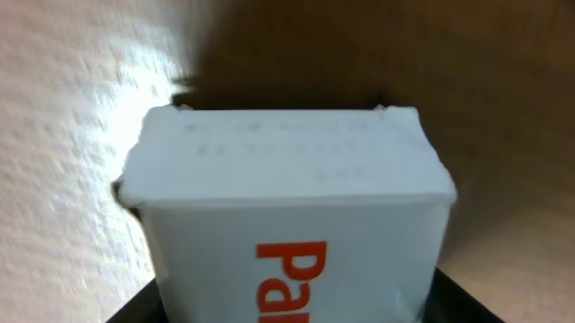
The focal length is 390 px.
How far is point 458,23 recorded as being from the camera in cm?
6.6

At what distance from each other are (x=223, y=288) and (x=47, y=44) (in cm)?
5.2

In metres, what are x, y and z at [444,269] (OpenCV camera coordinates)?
(0.037, 0.025, 0.094)

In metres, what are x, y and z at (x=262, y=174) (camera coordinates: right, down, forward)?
(-0.004, 0.002, 0.060)

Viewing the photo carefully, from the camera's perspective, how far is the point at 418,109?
74 millimetres

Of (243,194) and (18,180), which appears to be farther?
(18,180)

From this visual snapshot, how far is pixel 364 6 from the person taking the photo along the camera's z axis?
6.5 centimetres

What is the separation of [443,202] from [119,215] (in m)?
0.066

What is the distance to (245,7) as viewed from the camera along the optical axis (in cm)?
6.5

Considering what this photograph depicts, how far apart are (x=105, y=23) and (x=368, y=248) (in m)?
0.058

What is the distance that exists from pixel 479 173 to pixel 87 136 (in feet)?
0.260

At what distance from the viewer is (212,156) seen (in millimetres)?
62

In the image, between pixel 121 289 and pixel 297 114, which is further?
pixel 121 289

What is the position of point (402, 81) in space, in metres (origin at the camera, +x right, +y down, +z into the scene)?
(0.021, -0.015, 0.071)

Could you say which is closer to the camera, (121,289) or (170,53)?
(170,53)

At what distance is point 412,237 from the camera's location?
6.3 centimetres

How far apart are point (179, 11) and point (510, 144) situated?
0.067 m

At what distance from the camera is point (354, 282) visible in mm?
66

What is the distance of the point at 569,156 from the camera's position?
7.9 cm

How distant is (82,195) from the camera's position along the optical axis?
0.273 ft
